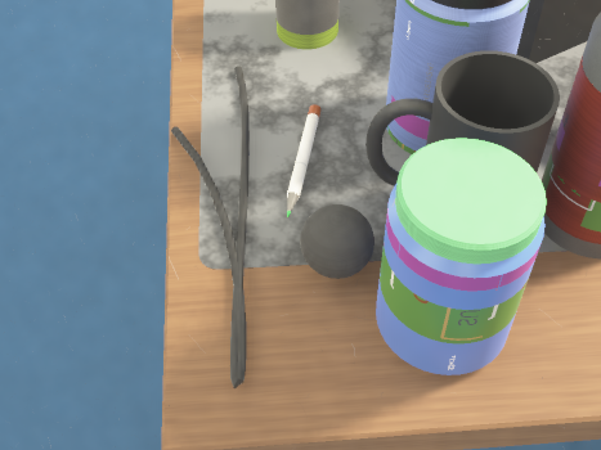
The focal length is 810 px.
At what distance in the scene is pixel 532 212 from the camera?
0.39 m

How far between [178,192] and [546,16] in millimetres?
300

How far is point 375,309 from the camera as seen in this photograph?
1.645ft

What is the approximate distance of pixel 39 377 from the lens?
3.915 feet

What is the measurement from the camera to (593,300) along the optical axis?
505 millimetres

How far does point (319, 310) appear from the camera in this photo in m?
0.50

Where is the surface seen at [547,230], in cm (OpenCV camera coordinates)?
(15.9, 0.3, 53.2)

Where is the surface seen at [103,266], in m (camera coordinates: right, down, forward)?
(-0.319, 0.068, 1.313)

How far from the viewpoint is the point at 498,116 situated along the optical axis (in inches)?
20.16

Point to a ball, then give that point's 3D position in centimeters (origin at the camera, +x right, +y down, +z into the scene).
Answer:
(337,241), at (2.2, 0.9, 48.1)

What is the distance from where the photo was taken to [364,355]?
482 mm

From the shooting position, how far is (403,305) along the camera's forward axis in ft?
1.43
